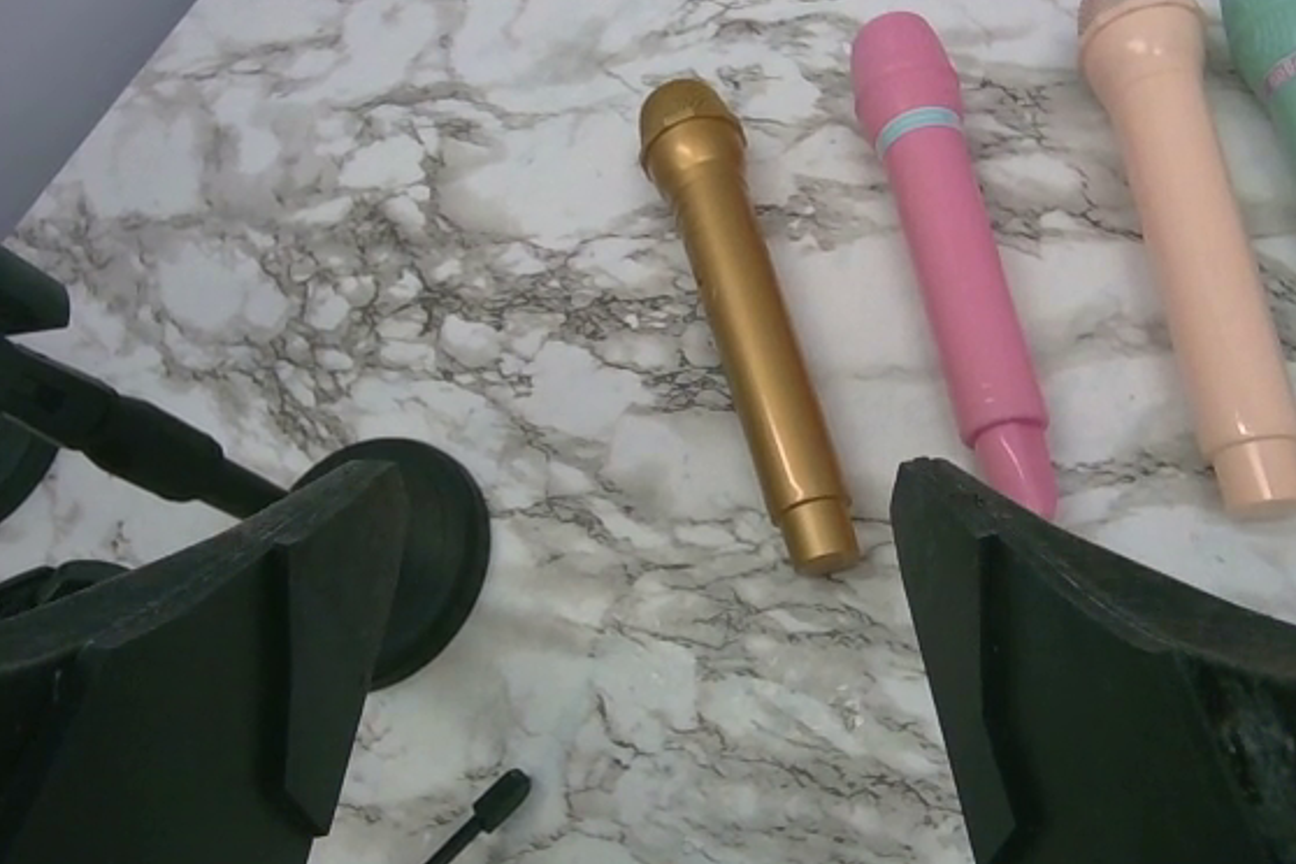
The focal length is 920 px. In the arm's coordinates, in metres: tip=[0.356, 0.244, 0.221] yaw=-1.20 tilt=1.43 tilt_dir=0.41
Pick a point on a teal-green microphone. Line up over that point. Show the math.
Teal-green microphone: pixel (1294, 17)
Spot straight below the gripper: (833, 717)
Offset right in the image ≈ 0.209 m
Offset up in the image ≈ 0.232 m
Image right, in the arm's axes = (cos(yaw), sin(yaw)) = (cos(-1.20), sin(-1.20)) = (0.362, -0.932)
Image up, in the arm's axes = (-sin(yaw), cos(yaw)) = (0.932, 0.362)
Move = offset right × image right + offset up × image up = 0.209 × (0.362, -0.932) + 0.232 × (0.932, 0.362) = (0.292, -0.111) m
Target = tip + move = (0.356, 0.244) + (0.292, -0.111) = (0.648, 0.133) m
Length of the move = √(0.292² + (-0.111)²) = 0.312 m
Lined up before the move (within 0.02 m)? 0.312 ≥ 0.02, so no
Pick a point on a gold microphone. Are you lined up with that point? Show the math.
Gold microphone: pixel (690, 133)
Spot straight below the gripper: (833, 717)
Offset right in the image ≈ -0.031 m
Offset up in the image ≈ 0.236 m
Image right, in the arm's axes = (cos(yaw), sin(yaw)) = (cos(-1.20), sin(-1.20)) = (0.362, -0.932)
Image up, in the arm's axes = (-sin(yaw), cos(yaw)) = (0.932, 0.362)
Move = offset right × image right + offset up × image up = -0.031 × (0.362, -0.932) + 0.236 × (0.932, 0.362) = (0.209, 0.114) m
Target = tip + move = (0.356, 0.244) + (0.209, 0.114) = (0.565, 0.358) m
Length of the move = √(0.209² + 0.114²) = 0.238 m
Lined up (within 0.02 m)? 0.238 ≥ 0.02, so no
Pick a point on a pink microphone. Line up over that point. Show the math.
Pink microphone: pixel (906, 94)
Spot straight below the gripper: (833, 717)
Offset right in the image ≈ 0.062 m
Offset up in the image ≈ 0.234 m
Image right, in the arm's axes = (cos(yaw), sin(yaw)) = (cos(-1.20), sin(-1.20)) = (0.362, -0.932)
Image up, in the arm's axes = (-sin(yaw), cos(yaw)) = (0.932, 0.362)
Move = offset right × image right + offset up × image up = 0.062 × (0.362, -0.932) + 0.234 × (0.932, 0.362) = (0.241, 0.027) m
Target = tip + move = (0.356, 0.244) + (0.241, 0.027) = (0.597, 0.271) m
Length of the move = √(0.241² + 0.027²) = 0.243 m
Lined up before the move (within 0.02 m)? 0.243 ≥ 0.02, so no
